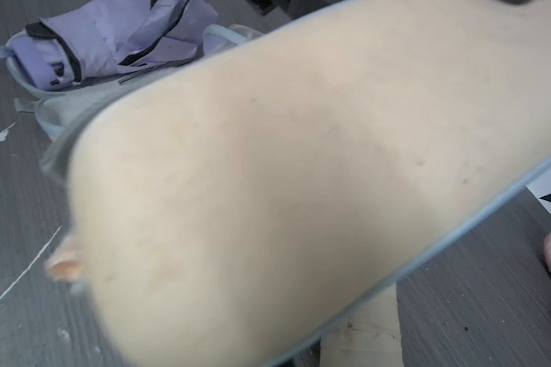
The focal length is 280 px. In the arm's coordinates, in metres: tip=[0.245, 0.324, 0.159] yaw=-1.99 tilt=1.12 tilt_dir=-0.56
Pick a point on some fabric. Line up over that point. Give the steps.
Fabric: at (361, 350)
Spot straight below the gripper: (217, 355)
Error right in the image ≈ 0.094 m
Error up in the image ≈ 0.003 m
Image right, in the arm's axes = (cos(yaw), sin(yaw)) = (cos(-1.99), sin(-1.99)) = (-0.407, -0.913)
Image up, in the arm's axes = (-sin(yaw), cos(yaw)) = (0.913, -0.407)
Move = error right × image right + error up × image up = 0.094 × (-0.407, -0.913) + 0.003 × (0.913, -0.407) = (-0.036, -0.087) m
Target = tip + move = (0.245, 0.324) + (-0.036, -0.087) = (0.209, 0.237) m
Distance to move = √((-0.036)² + (-0.087)²) = 0.094 m
Lined up already (within 0.02 m)? 0.094 ≥ 0.02, so no
